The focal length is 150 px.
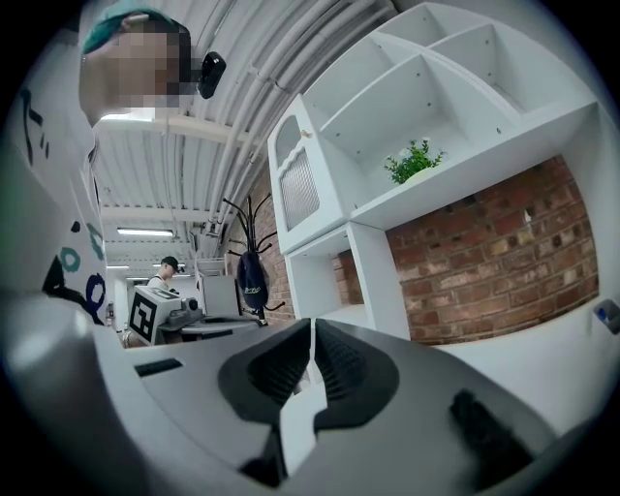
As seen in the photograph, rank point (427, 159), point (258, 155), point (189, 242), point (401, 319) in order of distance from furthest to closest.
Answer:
point (189, 242) → point (258, 155) → point (401, 319) → point (427, 159)

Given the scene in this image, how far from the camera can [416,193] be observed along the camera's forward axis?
251 millimetres

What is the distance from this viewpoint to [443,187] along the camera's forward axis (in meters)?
0.237

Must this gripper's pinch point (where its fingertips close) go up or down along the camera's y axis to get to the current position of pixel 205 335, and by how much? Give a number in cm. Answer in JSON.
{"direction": "down", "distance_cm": 6.0}

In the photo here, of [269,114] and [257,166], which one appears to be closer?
[269,114]

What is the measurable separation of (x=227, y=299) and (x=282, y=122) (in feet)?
7.727

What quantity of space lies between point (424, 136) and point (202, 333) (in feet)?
2.438

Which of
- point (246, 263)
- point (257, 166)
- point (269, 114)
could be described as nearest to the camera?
point (246, 263)

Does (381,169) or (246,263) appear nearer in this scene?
(381,169)

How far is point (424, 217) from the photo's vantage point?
17.25 inches

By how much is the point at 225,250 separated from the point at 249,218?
2.807 meters

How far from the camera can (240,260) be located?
69.8cm

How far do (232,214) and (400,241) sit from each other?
2731mm

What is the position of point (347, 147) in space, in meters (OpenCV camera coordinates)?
(0.130, -0.374, 0.479)

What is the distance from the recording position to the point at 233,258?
245.8 cm

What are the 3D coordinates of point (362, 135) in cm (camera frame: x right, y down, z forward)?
(17.7, -39.7, 42.9)

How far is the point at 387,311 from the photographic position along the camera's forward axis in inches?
12.81

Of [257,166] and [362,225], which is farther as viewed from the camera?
[257,166]

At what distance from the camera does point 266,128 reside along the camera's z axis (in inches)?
45.35

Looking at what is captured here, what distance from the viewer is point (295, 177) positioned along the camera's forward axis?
0.481 m

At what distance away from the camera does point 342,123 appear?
1.236ft

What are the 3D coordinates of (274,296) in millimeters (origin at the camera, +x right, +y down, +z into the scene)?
(-344, 451, 1263)

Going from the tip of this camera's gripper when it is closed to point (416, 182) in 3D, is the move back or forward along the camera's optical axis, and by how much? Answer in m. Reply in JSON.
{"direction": "forward", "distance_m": 0.114}

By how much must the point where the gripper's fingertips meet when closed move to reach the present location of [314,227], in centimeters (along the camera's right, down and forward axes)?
(1.2, -10.8, 28.9)

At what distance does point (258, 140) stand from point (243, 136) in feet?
0.541

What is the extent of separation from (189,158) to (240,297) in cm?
219.2

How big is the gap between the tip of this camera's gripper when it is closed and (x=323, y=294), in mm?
485
